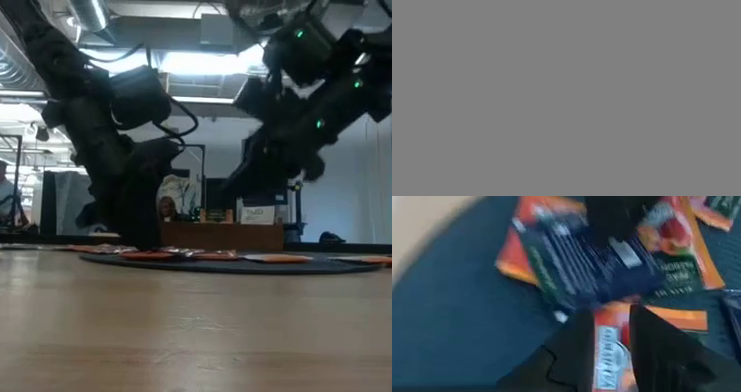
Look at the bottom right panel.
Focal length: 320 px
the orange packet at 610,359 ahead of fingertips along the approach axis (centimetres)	4
